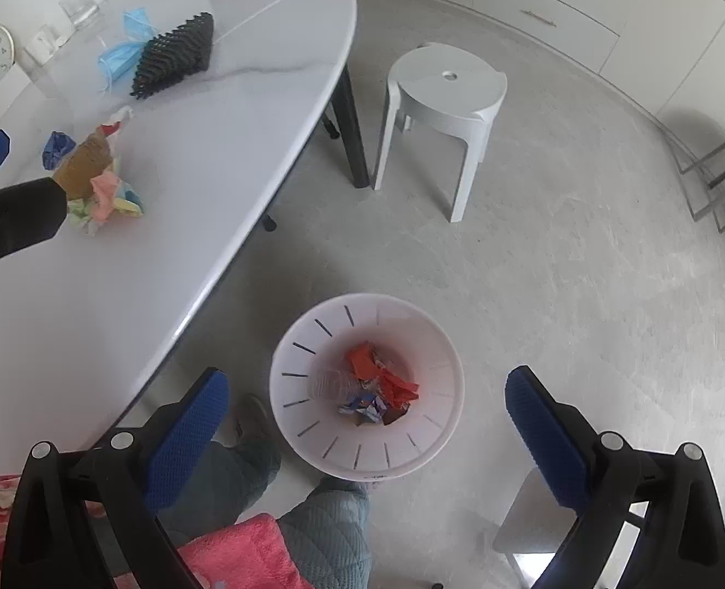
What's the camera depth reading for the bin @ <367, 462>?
433 millimetres
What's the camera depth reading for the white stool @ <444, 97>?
643 millimetres
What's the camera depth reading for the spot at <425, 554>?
788 millimetres
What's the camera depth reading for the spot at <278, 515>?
831 millimetres
